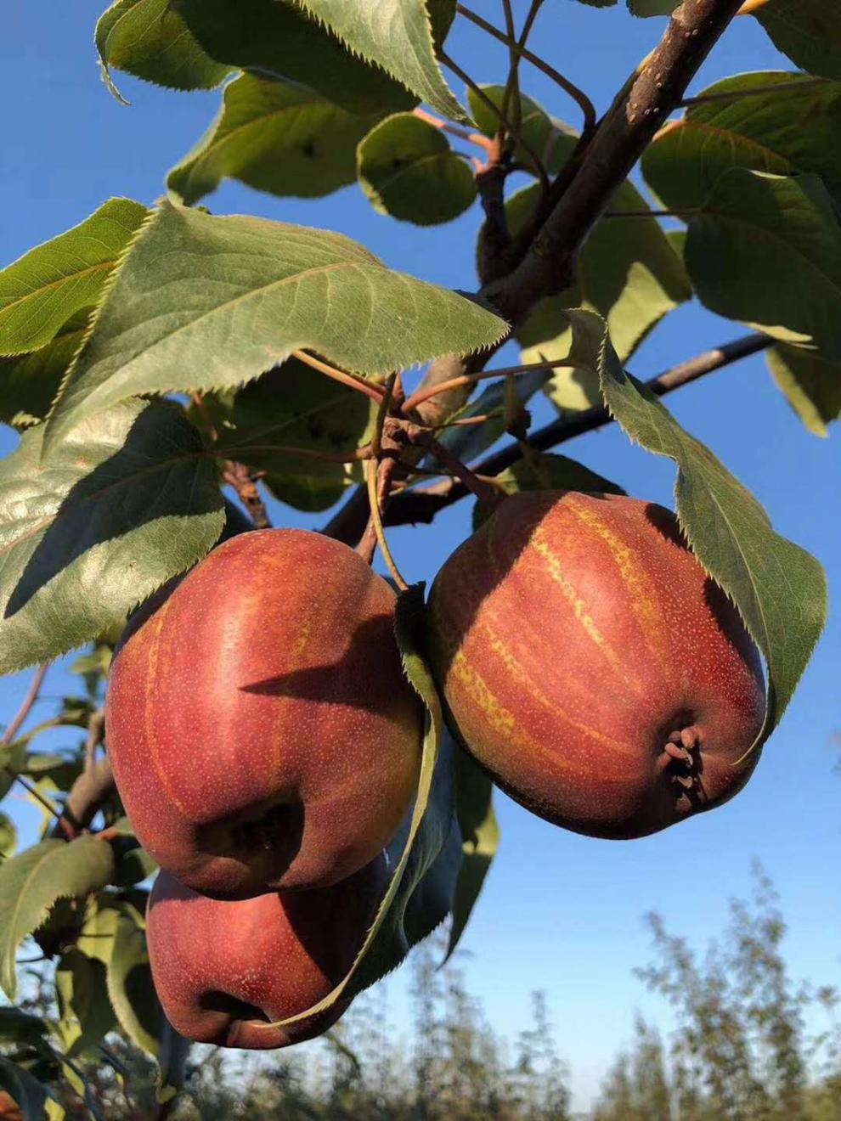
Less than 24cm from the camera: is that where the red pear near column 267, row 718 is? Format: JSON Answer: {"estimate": false}
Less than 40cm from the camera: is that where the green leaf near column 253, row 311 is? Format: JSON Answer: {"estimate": true}
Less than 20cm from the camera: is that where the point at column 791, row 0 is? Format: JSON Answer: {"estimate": false}
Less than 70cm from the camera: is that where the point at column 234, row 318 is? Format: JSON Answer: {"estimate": true}
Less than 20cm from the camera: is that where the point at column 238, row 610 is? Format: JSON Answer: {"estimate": false}
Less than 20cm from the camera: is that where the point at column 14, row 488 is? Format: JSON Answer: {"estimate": false}
